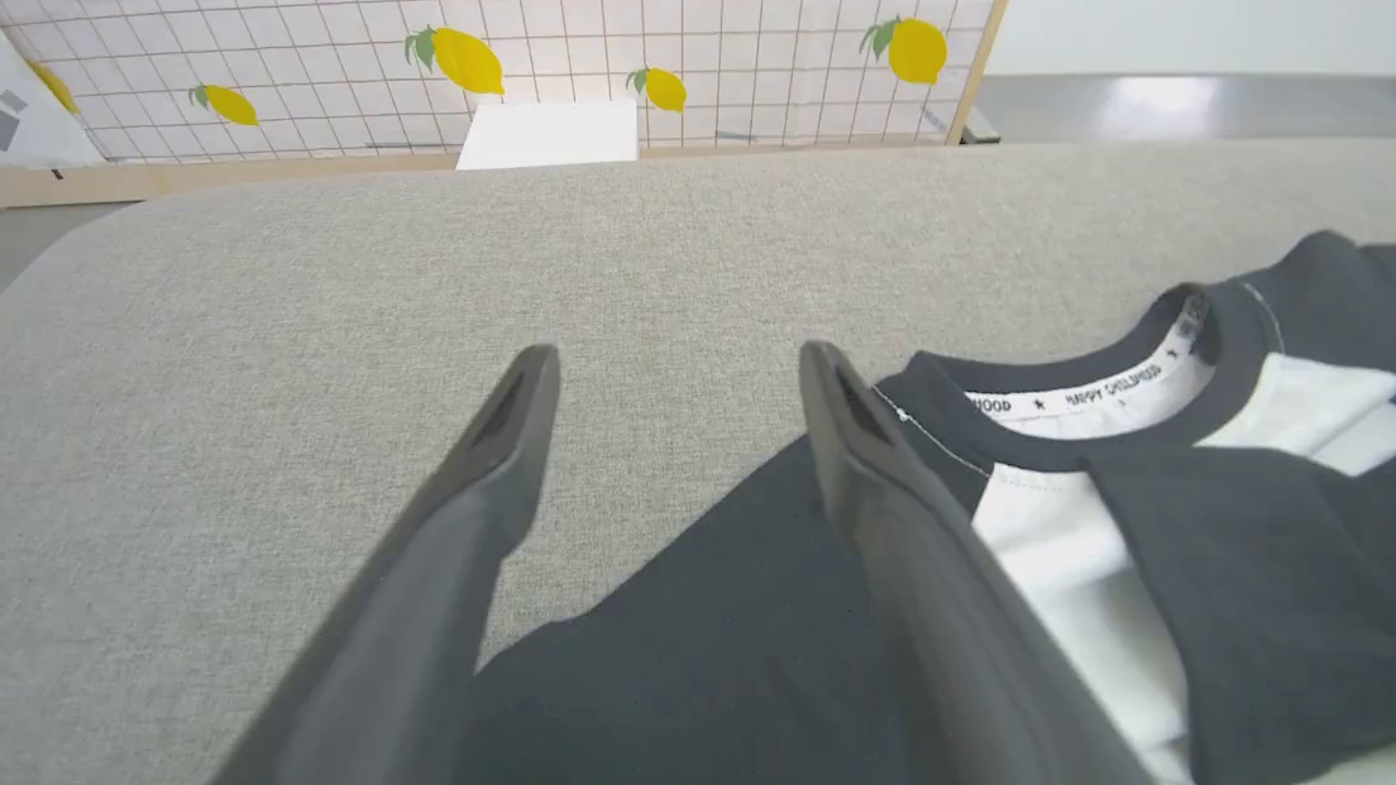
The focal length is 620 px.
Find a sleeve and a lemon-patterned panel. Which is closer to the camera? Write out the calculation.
Sleeve: at (723, 647), depth ≈ 17.8 cm
Lemon-patterned panel: at (610, 3), depth ≈ 75.9 cm
Compare the depths: 17.8 < 75.9
Answer: sleeve
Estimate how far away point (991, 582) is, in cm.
6.7
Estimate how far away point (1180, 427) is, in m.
0.204
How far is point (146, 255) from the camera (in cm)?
33.9
